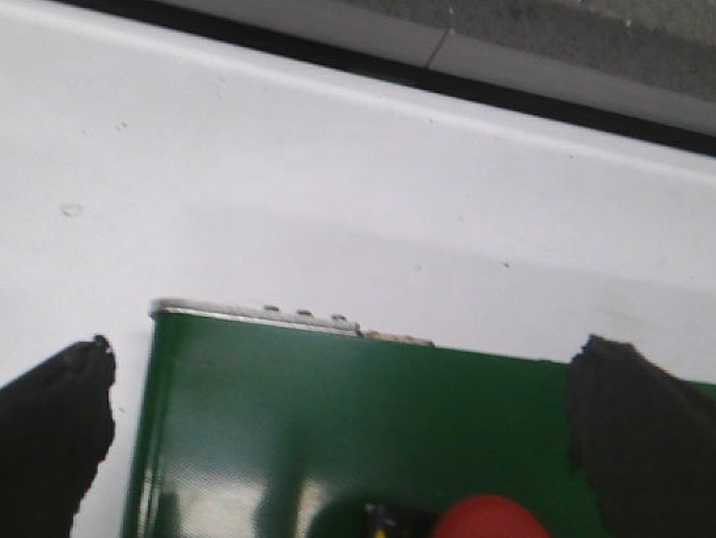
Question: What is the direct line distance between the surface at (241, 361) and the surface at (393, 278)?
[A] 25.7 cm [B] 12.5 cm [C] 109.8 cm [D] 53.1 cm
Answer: B

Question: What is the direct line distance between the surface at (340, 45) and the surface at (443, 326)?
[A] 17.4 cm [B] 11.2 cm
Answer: A

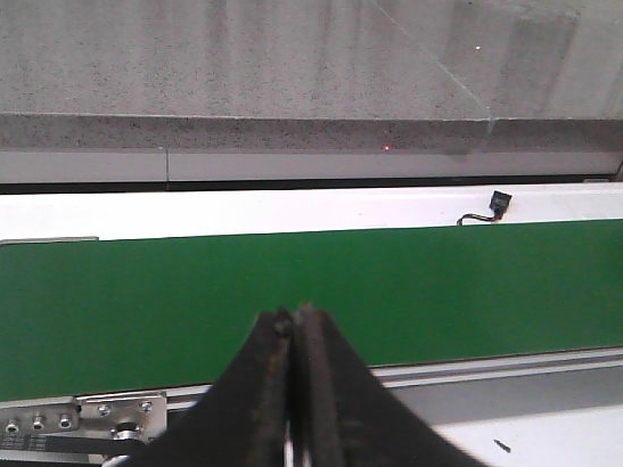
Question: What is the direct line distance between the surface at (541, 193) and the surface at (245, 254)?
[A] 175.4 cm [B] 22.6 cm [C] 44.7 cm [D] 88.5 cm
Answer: C

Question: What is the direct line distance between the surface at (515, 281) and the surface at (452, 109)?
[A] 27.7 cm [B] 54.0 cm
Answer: A

